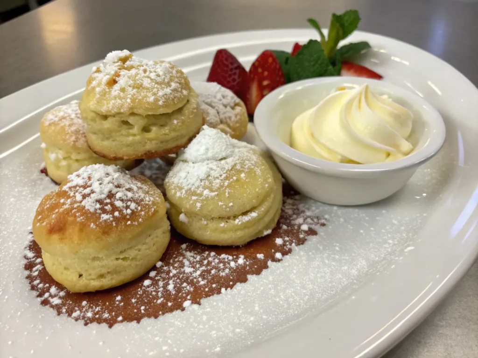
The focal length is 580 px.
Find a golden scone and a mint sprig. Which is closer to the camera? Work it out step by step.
Golden scone: at (101, 228), depth ≈ 21.4 cm
Mint sprig: at (323, 50), depth ≈ 33.1 cm
Comparison: 21.4 < 33.1
Answer: golden scone
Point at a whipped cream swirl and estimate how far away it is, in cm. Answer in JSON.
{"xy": [354, 128], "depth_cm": 25.5}
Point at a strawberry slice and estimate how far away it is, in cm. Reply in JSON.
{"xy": [263, 79], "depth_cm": 31.7}
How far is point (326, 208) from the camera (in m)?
0.260
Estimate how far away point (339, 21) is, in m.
0.344
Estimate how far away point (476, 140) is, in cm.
27.7
